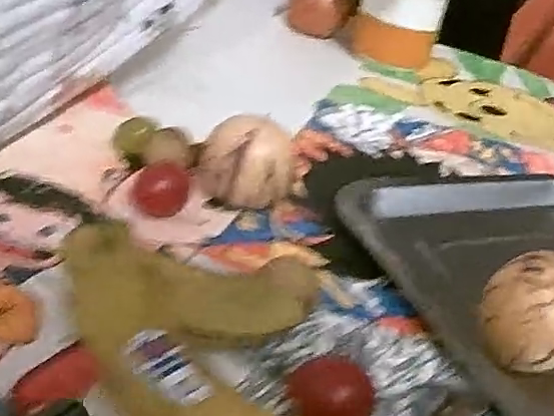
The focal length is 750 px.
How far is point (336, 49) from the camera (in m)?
0.72
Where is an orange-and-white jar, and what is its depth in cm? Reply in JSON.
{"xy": [404, 13], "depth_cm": 66.6}
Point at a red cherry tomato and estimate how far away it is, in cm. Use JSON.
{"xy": [328, 393], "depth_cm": 25.4}
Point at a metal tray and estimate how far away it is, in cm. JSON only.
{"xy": [423, 223], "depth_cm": 43.4}
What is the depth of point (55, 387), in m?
0.25
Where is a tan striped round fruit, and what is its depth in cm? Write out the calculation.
Pixel: (539, 312)
Edges: (523, 254), (552, 371)
Size in pixels = √((552 − 523)² + (371 − 254)²) = 121 px
True size ≈ 5.3 cm
Distance = focal length × true size / size in pixels = 750 × 5.3 / 121 = 32.9 cm
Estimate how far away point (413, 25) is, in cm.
67.3
